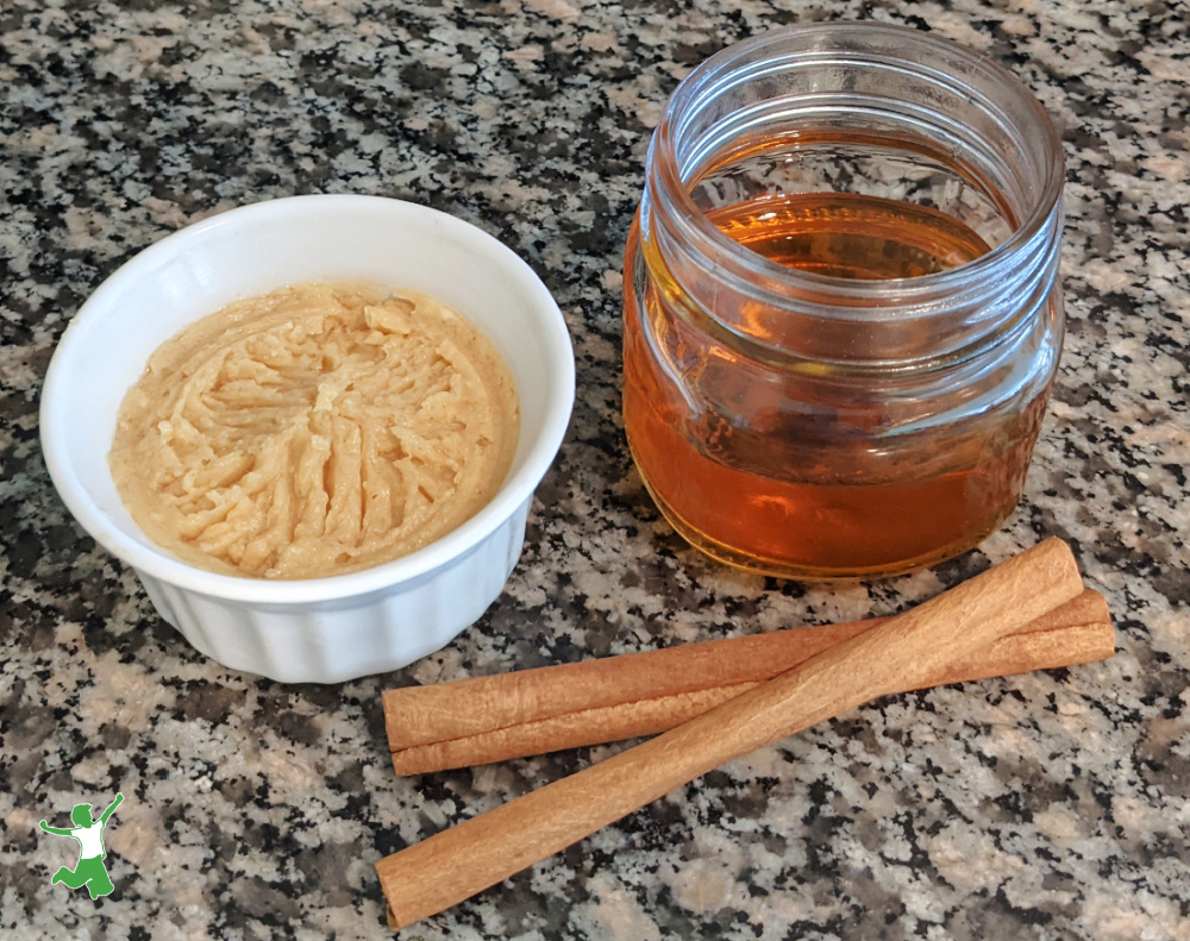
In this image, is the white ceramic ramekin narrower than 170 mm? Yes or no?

yes

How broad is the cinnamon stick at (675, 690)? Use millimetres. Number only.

12

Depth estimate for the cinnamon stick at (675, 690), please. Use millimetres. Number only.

309

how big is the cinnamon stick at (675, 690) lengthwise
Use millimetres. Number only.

121

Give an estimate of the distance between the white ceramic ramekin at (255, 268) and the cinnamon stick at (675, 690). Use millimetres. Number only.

108

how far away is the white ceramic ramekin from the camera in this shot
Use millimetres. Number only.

335

